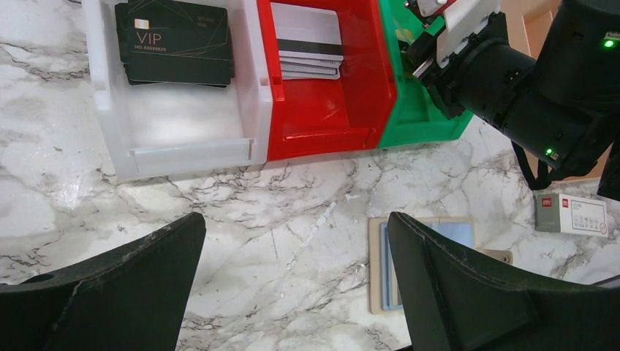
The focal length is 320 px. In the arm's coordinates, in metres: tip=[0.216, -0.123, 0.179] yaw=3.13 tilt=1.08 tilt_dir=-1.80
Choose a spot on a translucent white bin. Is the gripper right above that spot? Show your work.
Translucent white bin: at (181, 128)
Where the gripper would land: (239, 227)
Error right in the picture ≈ -0.057 m
Error up in the picture ≈ 0.090 m
Picture right, in the arm's axes = (cos(yaw), sin(yaw)) = (cos(3.13), sin(3.13)) = (-1.000, 0.012)
Picture up, in the arm's axes = (-sin(yaw), cos(yaw)) = (-0.012, -1.000)
Move = error right × picture right + error up × picture up = -0.057 × (-1.000, 0.012) + 0.090 × (-0.012, -1.000) = (0.056, -0.091) m
New position = tip + move = (0.216, -0.123) + (0.056, -0.091) = (0.272, -0.214) m
Distance to move = √(0.056² + (-0.091)²) = 0.107 m
Lined up (within 0.02 m)? 0.107 ≥ 0.02, so no
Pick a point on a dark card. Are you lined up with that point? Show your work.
Dark card: at (177, 36)
Where the gripper would land: (239, 227)
Error right in the picture ≈ -0.065 m
Error up in the picture ≈ 0.170 m
Picture right, in the arm's axes = (cos(yaw), sin(yaw)) = (cos(3.13), sin(3.13)) = (-1.000, 0.012)
Picture up, in the arm's axes = (-sin(yaw), cos(yaw)) = (-0.012, -1.000)
Move = error right × picture right + error up × picture up = -0.065 × (-1.000, 0.012) + 0.170 × (-0.012, -1.000) = (0.063, -0.171) m
New position = tip + move = (0.216, -0.123) + (0.063, -0.171) = (0.279, -0.294) m
Distance to move = √(0.063² + (-0.171)²) = 0.182 m
Lined up (within 0.02 m)? 0.182 ≥ 0.02, so no
